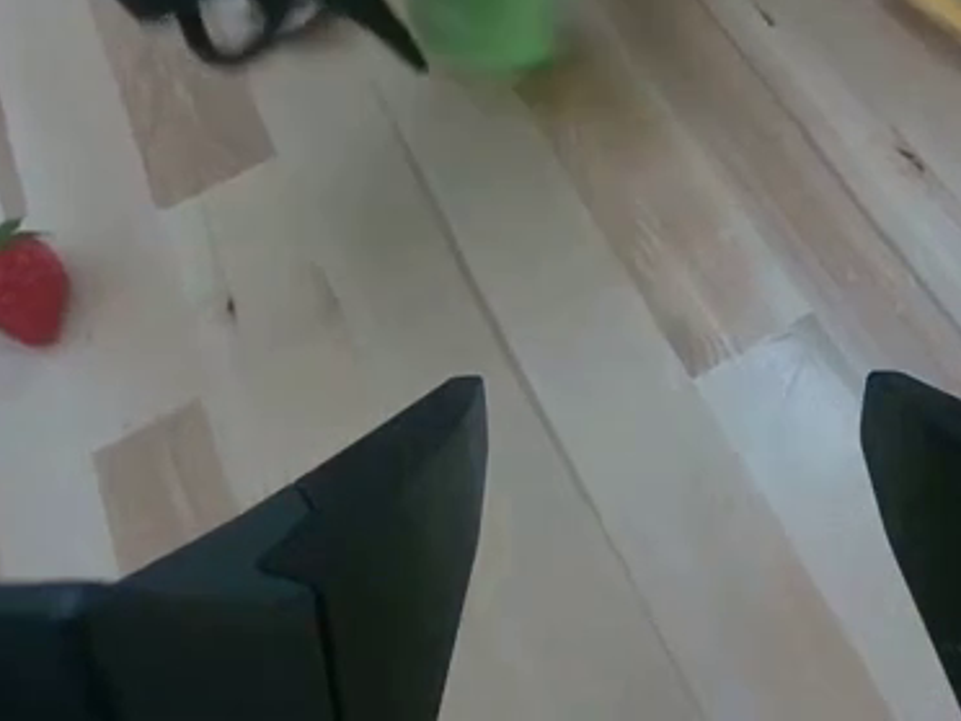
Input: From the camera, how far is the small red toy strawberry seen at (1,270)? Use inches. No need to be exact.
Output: 10 in
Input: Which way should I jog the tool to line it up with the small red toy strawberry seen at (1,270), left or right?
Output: left
